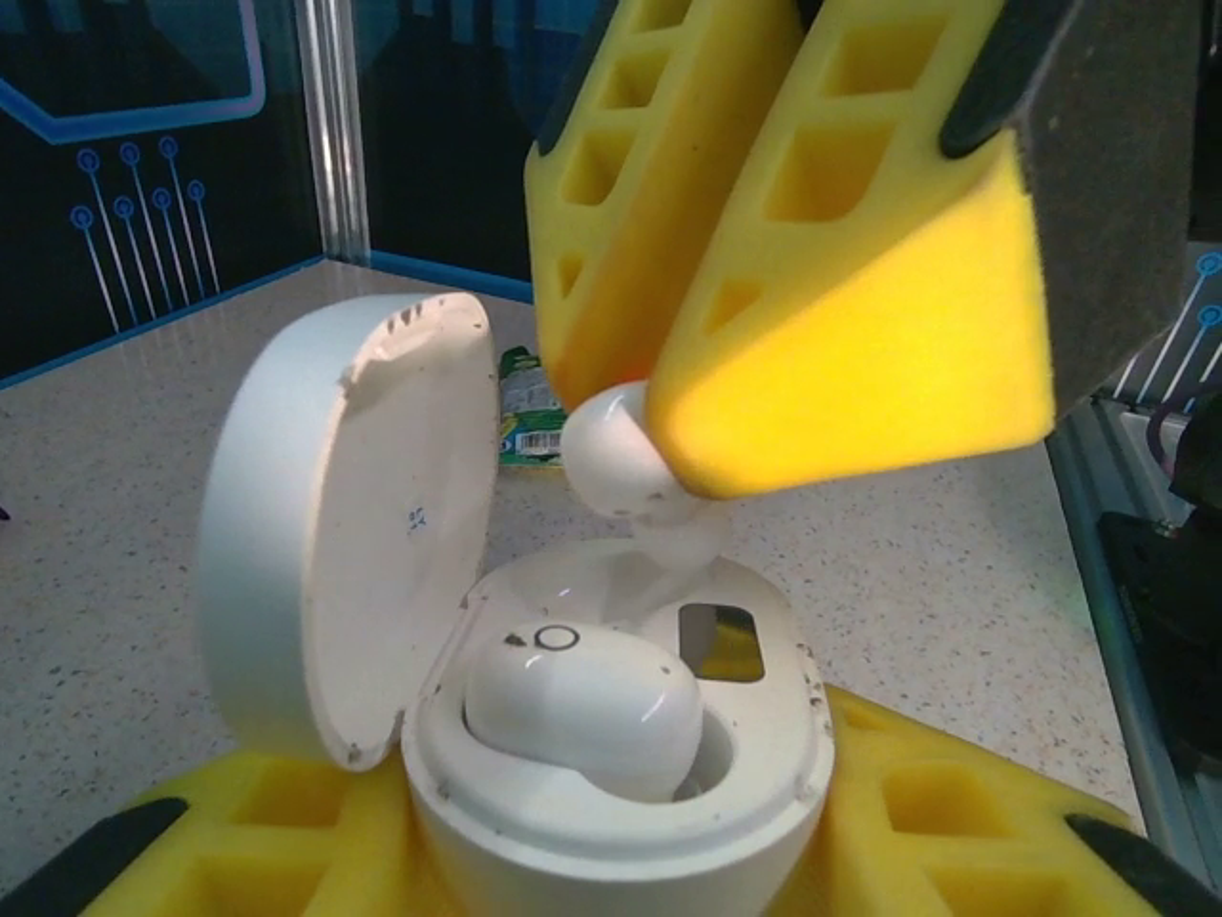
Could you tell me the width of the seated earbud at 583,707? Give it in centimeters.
1.2 cm
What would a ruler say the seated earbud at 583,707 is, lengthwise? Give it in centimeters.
2.0 cm
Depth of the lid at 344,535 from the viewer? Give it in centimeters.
5.6 cm
